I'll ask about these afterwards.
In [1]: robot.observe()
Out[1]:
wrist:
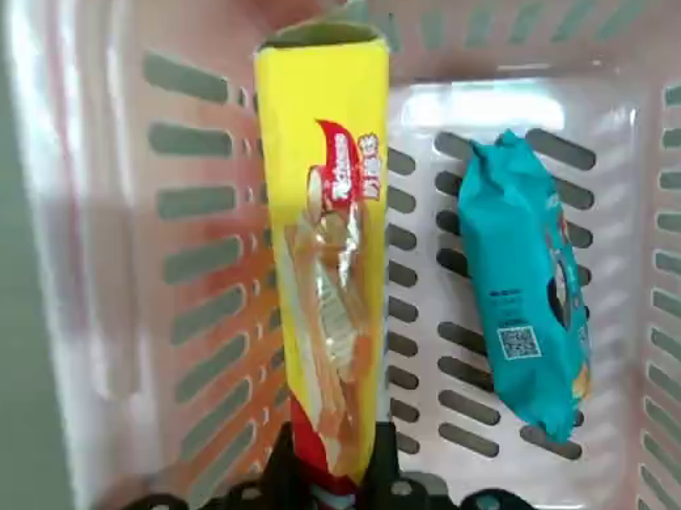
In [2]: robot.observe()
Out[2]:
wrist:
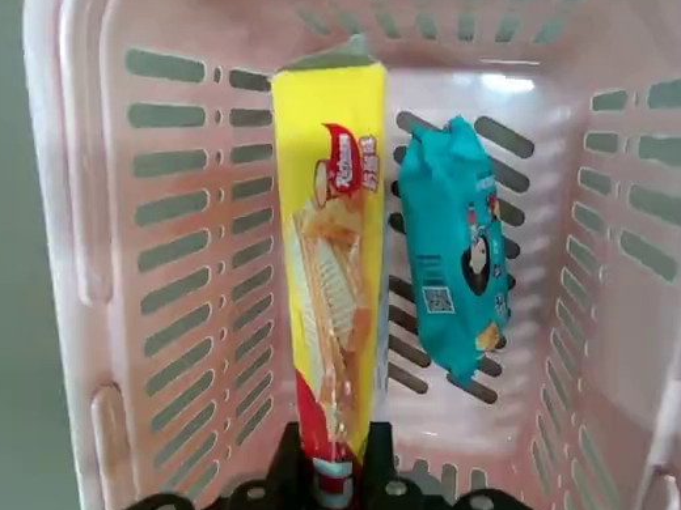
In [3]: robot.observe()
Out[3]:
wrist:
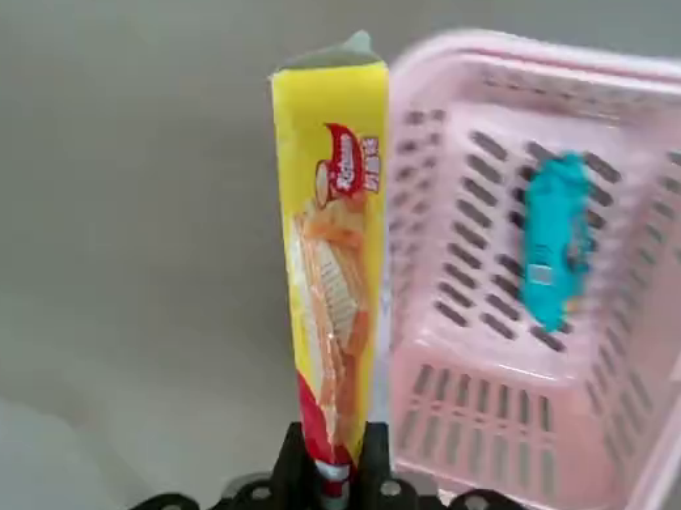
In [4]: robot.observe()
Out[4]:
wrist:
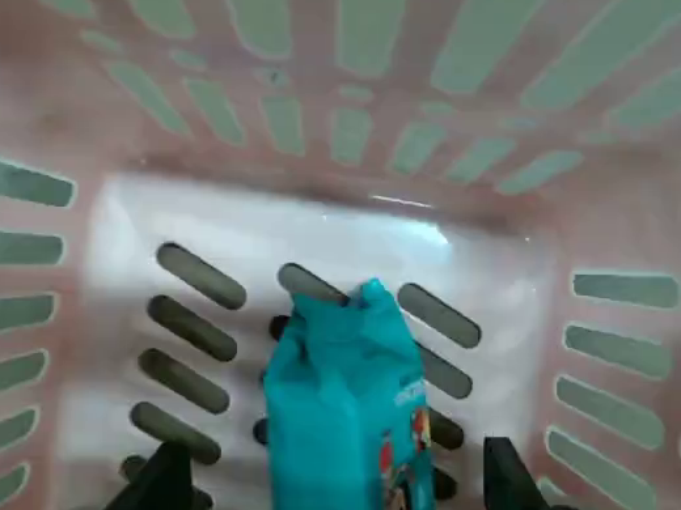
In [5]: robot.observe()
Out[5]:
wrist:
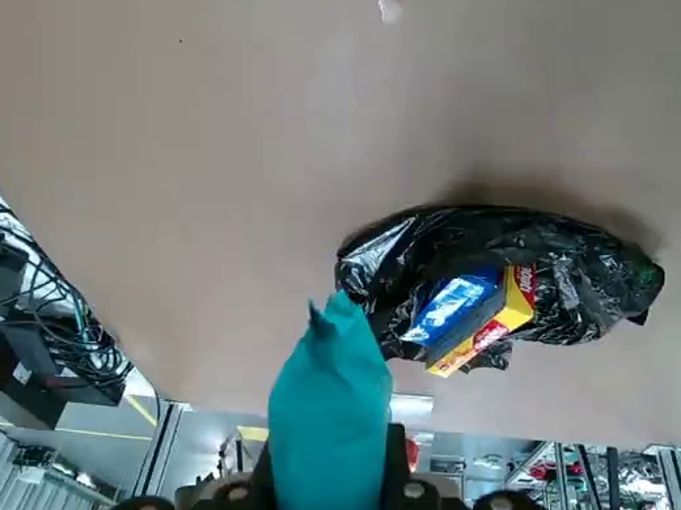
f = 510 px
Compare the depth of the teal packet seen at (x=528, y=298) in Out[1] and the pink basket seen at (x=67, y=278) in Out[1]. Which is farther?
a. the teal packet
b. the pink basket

a. the teal packet

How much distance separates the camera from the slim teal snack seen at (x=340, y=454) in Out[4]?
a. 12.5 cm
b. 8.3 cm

a. 12.5 cm

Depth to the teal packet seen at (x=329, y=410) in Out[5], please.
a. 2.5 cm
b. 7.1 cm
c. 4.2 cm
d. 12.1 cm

d. 12.1 cm

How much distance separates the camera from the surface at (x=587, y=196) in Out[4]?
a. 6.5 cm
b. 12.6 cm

b. 12.6 cm

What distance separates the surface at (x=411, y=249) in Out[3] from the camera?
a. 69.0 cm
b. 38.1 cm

b. 38.1 cm

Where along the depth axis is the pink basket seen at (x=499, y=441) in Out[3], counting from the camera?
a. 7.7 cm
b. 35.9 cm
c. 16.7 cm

b. 35.9 cm

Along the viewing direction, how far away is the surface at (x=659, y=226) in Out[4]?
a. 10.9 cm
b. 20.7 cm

a. 10.9 cm

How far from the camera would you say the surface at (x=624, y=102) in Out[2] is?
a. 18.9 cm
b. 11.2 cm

a. 18.9 cm

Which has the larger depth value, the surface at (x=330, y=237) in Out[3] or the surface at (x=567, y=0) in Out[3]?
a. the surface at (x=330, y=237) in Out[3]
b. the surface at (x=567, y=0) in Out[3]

b. the surface at (x=567, y=0) in Out[3]

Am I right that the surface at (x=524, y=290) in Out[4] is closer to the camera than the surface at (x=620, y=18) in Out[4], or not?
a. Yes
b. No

b. No

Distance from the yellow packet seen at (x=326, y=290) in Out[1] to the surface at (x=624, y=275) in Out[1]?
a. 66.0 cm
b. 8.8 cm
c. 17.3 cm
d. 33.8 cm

c. 17.3 cm

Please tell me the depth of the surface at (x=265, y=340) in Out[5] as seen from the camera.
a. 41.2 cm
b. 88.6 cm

b. 88.6 cm

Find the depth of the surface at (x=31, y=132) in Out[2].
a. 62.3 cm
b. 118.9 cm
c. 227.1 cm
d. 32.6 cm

d. 32.6 cm

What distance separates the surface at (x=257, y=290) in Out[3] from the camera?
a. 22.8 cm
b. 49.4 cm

b. 49.4 cm

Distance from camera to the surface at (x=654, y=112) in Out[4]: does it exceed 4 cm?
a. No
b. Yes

b. Yes

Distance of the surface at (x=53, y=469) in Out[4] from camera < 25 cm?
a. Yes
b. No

a. Yes

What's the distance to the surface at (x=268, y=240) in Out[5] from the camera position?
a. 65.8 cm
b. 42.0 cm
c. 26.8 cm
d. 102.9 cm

a. 65.8 cm

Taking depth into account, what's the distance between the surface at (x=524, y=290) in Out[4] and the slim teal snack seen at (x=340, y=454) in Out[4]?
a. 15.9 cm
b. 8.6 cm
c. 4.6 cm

b. 8.6 cm

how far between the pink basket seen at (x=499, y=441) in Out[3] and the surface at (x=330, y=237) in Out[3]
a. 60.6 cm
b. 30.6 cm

b. 30.6 cm

